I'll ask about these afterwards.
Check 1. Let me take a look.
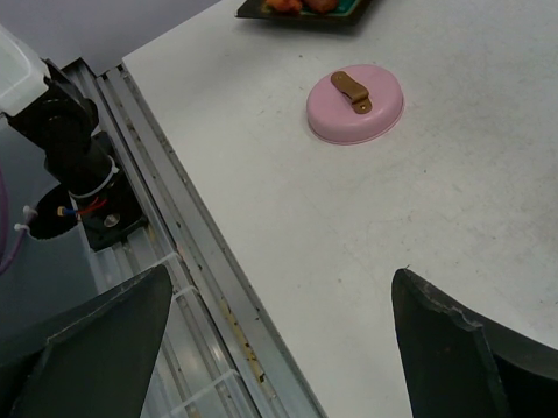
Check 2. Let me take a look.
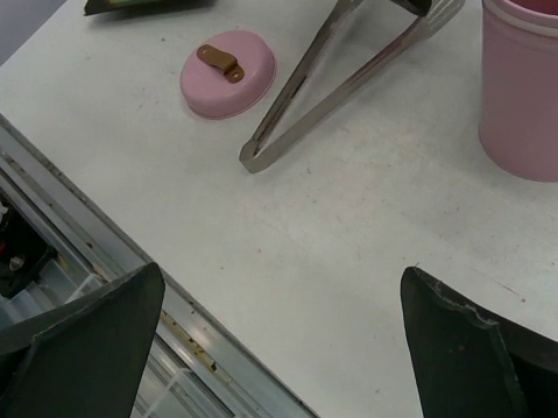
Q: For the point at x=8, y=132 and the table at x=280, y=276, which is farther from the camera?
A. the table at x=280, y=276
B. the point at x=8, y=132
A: B
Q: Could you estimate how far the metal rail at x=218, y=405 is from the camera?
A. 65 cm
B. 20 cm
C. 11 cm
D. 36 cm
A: D
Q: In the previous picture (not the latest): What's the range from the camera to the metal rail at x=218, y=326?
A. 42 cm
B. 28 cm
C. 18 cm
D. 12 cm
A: A
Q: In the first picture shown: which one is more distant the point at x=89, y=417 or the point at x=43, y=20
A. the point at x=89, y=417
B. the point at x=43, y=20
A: B
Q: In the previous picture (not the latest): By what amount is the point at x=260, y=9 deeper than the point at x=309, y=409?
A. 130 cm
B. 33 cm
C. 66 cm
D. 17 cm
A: B
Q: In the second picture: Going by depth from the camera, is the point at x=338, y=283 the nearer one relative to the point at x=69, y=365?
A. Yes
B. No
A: B
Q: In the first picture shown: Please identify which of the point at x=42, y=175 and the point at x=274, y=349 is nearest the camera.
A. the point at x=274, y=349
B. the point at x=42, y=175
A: A
